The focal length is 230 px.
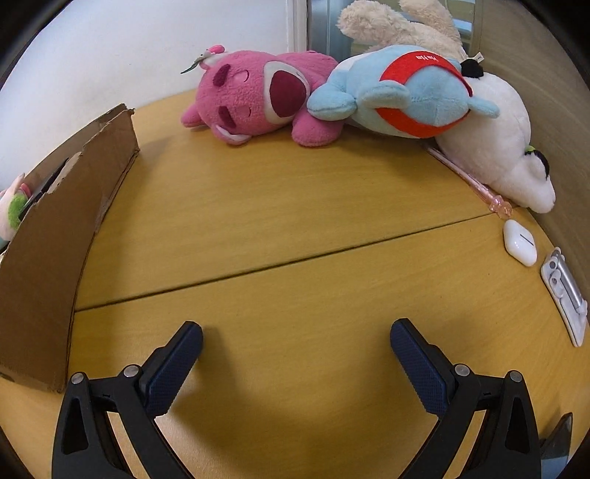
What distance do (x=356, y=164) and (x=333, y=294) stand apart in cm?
14.9

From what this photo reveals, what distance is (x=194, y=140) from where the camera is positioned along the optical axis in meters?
0.25

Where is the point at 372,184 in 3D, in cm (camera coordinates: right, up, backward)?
(7.1, 6.6, -19.8)

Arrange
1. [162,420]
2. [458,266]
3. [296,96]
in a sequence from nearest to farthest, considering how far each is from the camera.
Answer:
1. [162,420]
2. [458,266]
3. [296,96]

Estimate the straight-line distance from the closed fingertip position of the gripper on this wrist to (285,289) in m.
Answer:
0.02

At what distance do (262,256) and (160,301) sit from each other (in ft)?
0.25

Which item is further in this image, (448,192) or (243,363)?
(448,192)

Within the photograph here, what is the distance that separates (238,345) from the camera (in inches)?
4.57

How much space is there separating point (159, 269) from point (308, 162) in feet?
0.55

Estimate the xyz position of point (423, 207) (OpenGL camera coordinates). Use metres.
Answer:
(0.119, 0.045, -0.185)

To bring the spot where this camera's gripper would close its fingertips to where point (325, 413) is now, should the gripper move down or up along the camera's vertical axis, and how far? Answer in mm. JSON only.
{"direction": "down", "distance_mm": 44}

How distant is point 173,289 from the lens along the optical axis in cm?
13.4

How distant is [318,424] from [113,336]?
0.14 metres

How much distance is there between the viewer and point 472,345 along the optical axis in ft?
0.37

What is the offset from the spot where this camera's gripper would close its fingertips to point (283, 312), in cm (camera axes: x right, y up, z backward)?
(-0.8, 0.4, 0.1)

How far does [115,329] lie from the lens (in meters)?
0.11

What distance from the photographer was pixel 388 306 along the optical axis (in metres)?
0.13

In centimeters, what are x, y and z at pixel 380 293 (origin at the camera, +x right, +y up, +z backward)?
(5.4, -2.4, -13.7)

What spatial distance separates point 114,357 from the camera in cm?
10.1

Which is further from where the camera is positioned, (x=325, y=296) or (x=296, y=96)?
(x=296, y=96)

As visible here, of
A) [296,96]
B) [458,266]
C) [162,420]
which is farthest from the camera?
[296,96]

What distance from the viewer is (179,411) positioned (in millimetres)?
90

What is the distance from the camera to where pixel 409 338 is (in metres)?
0.09

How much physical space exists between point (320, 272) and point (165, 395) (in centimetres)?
11.2

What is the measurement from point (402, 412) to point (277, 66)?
0.31 m

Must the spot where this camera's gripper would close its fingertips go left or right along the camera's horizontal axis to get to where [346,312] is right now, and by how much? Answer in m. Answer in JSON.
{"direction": "right", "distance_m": 0.028}

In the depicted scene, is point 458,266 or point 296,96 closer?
point 458,266
